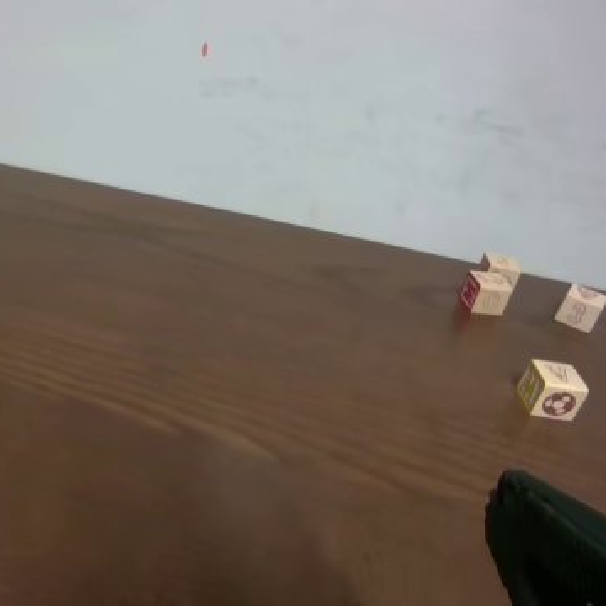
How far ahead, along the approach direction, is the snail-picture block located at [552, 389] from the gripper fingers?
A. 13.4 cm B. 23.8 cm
B.
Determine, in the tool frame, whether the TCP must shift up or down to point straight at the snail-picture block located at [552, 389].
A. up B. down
B.
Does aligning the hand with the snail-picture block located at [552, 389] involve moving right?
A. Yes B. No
A.
